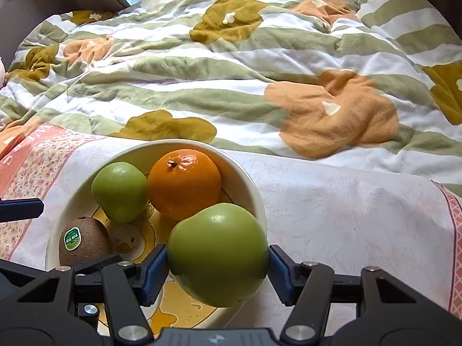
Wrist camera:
Ignore everything else; how wide is the green apple @ (218, 249) (metres)? Return JSON. Answer: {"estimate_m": 0.046}
Compute the depth of the kiwi in camera coordinates. Answer in metres. Return JSON. Answer: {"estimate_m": 0.218}
